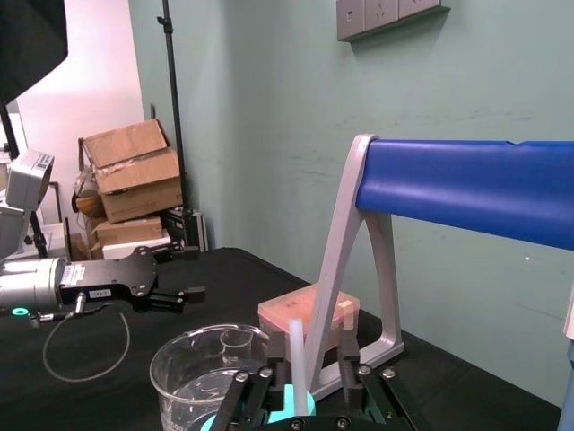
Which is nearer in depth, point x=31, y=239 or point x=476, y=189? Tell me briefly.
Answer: Closer: point x=476, y=189
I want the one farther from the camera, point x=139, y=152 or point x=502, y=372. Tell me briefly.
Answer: Point x=139, y=152 is more distant.
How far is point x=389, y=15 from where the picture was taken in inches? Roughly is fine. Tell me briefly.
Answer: Depth: 27 in.
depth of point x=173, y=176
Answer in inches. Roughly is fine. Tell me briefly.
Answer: Somewhere near 69 in.
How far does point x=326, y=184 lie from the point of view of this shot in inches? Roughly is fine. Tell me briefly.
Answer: About 40 in.
